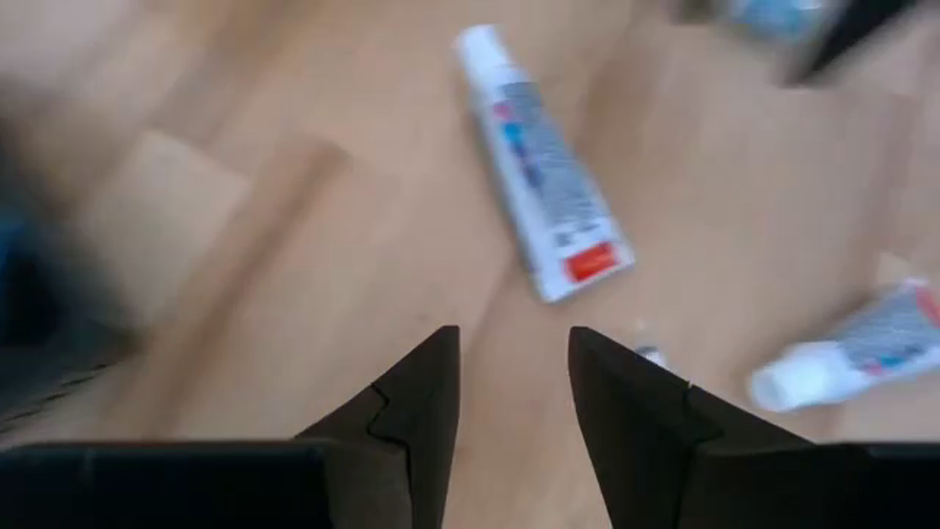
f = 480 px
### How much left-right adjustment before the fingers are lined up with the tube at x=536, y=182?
Right 1.2 cm.

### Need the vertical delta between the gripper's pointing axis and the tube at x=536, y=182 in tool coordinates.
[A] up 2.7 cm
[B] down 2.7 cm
A

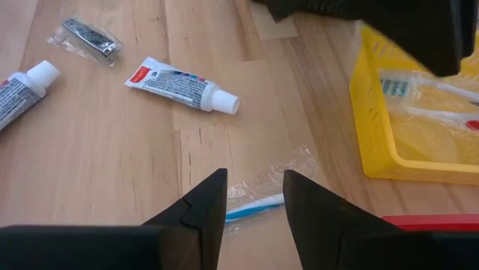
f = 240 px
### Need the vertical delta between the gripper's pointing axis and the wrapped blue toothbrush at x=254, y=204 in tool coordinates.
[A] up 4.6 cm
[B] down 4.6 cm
B

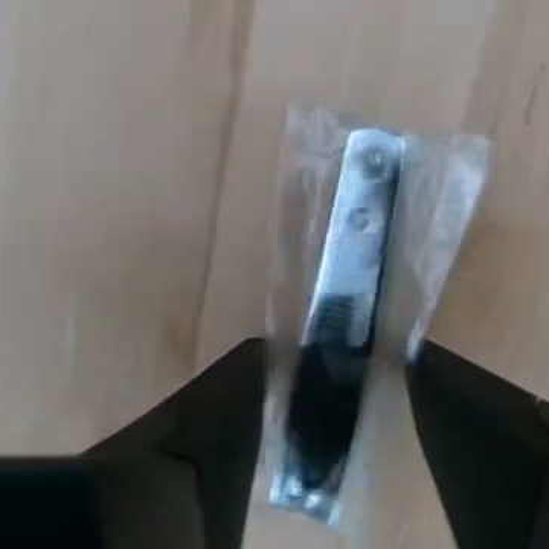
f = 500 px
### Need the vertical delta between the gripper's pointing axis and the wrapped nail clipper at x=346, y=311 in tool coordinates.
Up 1.6 cm.

